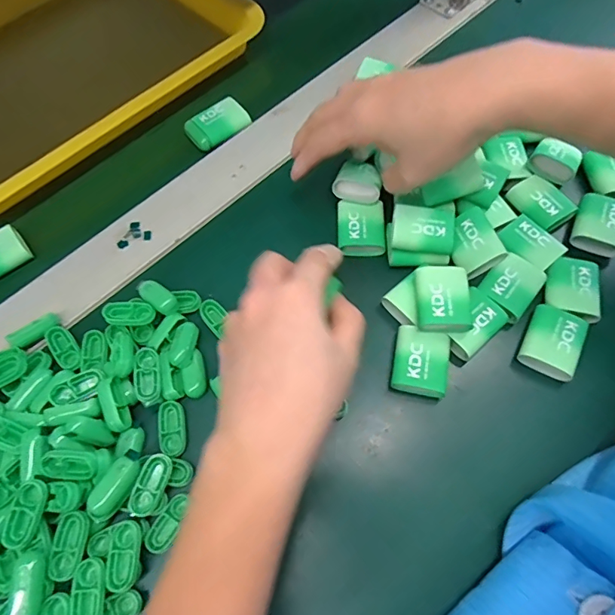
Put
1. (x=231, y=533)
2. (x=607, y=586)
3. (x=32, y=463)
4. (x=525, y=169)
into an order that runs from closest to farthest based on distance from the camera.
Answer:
(x=231, y=533) → (x=607, y=586) → (x=32, y=463) → (x=525, y=169)

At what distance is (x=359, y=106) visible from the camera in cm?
27.6

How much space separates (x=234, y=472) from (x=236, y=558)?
3.4 centimetres

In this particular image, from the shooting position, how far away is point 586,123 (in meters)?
0.236

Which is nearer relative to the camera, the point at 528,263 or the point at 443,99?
the point at 443,99

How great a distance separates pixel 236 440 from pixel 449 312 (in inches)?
6.26

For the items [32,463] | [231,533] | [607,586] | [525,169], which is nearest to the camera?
[231,533]

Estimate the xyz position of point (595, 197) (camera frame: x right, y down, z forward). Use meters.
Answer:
(0.218, -0.083, 0.349)

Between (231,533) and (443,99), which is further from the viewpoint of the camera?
(443,99)

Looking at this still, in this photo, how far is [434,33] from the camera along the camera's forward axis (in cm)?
45.1

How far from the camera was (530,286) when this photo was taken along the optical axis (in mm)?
319

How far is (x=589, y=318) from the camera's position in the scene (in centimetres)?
31.1

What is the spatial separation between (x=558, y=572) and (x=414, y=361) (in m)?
0.131

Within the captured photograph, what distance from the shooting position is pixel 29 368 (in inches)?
11.92

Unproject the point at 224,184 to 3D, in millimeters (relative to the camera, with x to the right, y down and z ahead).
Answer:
(-68, -101, 377)

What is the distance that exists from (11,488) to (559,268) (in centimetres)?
37.4

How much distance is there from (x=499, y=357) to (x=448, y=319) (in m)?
0.059

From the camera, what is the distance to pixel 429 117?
0.256 metres

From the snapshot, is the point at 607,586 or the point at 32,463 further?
the point at 32,463

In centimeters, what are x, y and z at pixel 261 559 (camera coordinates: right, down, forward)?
(-2.0, 10.7, 19.5)

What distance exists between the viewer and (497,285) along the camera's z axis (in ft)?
1.046

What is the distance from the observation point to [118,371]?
28.8 cm

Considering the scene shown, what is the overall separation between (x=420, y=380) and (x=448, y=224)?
112 mm
